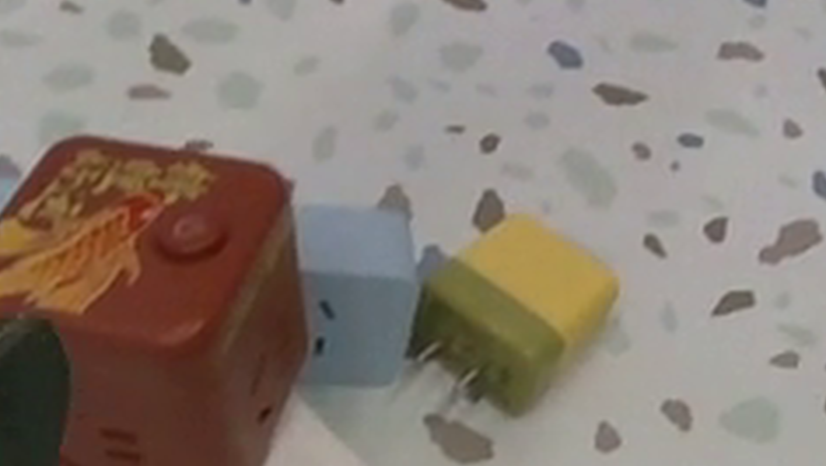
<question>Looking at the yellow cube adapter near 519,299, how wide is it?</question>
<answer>0.042 m</answer>
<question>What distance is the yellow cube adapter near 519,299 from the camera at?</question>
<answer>0.371 m</answer>
